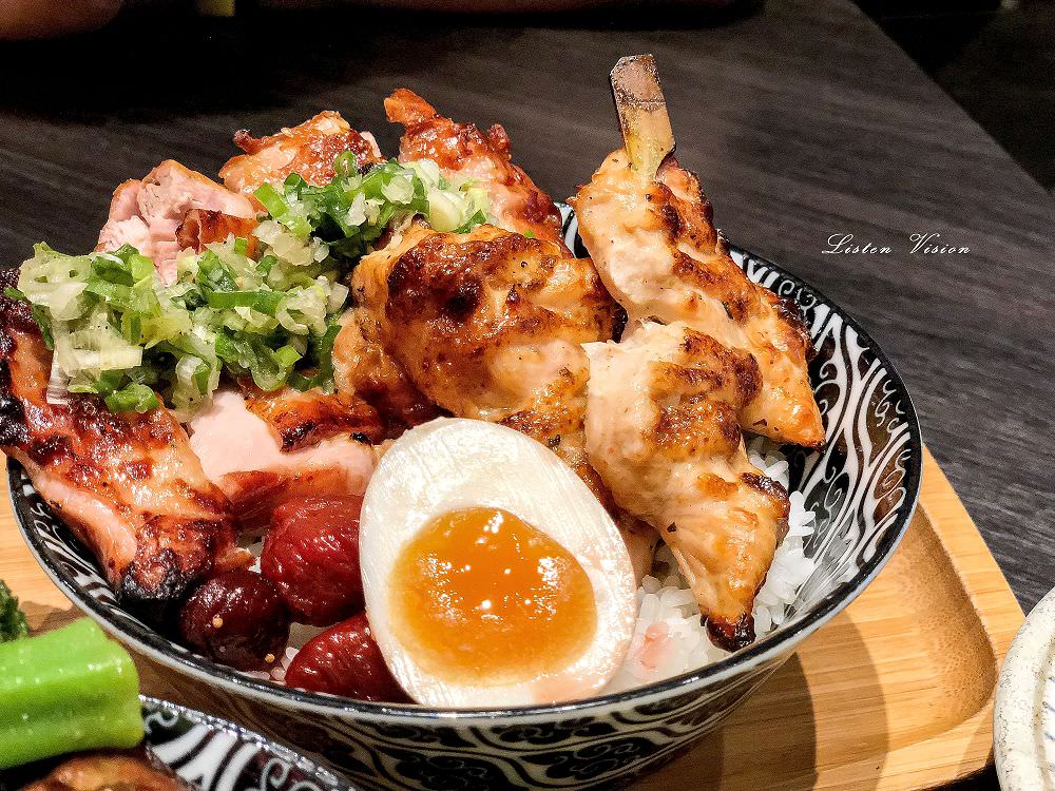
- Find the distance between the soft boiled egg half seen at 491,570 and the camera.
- 23.8 centimetres
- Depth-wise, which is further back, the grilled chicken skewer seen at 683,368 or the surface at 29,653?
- the grilled chicken skewer seen at 683,368
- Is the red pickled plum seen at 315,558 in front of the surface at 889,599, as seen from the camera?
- yes
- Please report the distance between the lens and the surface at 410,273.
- 26.3 centimetres
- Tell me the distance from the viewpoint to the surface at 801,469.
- 29.2 centimetres
